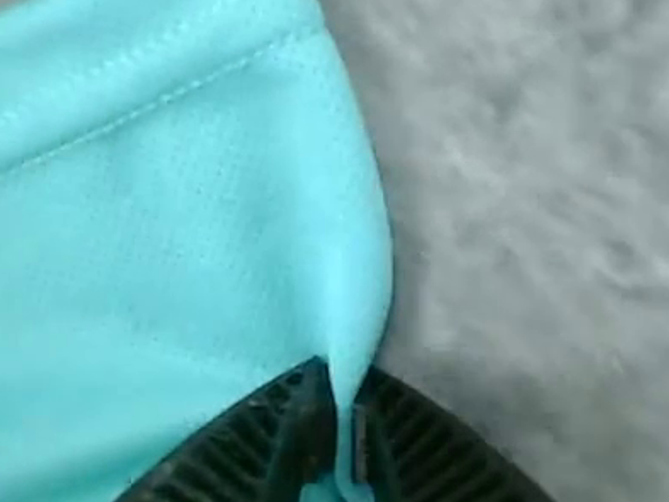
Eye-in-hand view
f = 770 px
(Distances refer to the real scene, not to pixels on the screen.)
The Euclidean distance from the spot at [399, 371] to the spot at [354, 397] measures 1.1 centimetres.
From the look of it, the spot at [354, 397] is 12.7 centimetres from the camera.
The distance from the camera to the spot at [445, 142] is 12.7 centimetres.
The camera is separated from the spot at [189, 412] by 13.9 centimetres.
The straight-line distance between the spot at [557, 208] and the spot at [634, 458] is 4.6 centimetres.
